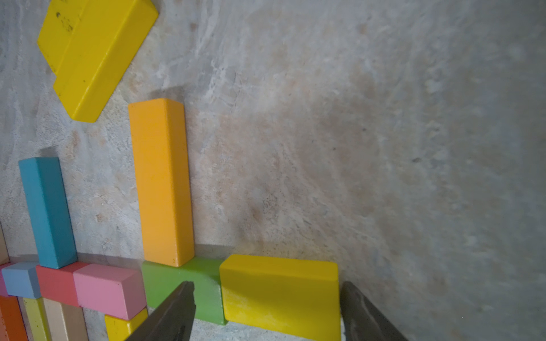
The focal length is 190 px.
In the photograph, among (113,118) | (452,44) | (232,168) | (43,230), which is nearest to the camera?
(452,44)

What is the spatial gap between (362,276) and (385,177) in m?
0.046

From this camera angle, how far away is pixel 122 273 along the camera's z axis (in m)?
0.147

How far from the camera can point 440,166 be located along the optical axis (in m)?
0.077

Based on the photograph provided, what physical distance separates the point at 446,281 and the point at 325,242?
50 mm

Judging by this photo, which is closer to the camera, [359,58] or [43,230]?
[359,58]

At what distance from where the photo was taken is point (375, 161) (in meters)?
0.084

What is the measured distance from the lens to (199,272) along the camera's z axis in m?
0.110

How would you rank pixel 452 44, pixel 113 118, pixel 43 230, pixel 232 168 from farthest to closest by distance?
pixel 43 230 > pixel 113 118 > pixel 232 168 > pixel 452 44

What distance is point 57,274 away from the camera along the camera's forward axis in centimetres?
16.5

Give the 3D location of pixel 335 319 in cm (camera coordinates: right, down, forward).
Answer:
(3.2, 5.7, 8.5)

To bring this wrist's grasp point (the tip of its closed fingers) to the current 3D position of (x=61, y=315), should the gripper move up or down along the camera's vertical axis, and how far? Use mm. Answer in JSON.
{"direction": "down", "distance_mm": 65}

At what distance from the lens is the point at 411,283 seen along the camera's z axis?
0.280ft

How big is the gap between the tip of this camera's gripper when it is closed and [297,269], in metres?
0.019

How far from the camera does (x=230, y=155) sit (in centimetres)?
10.9

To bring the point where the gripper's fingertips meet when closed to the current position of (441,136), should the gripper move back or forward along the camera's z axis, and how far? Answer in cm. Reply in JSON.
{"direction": "back", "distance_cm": 2.0}

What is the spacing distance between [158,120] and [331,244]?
0.363 ft

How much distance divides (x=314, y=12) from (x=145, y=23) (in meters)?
0.098

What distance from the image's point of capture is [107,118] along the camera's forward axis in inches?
5.54

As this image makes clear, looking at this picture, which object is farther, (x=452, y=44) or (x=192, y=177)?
(x=192, y=177)

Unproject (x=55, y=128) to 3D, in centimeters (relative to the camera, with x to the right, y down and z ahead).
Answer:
(-18.0, -4.2, 16.5)

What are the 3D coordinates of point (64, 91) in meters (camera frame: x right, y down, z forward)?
(-0.137, -0.057, 0.131)

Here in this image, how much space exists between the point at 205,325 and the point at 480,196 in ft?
0.534

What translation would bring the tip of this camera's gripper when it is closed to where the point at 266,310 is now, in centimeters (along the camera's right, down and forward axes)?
(0.0, 1.0, 0.1)

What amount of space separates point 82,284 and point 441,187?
24.2 centimetres

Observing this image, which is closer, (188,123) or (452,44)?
(452,44)

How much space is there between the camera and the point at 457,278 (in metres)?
0.079
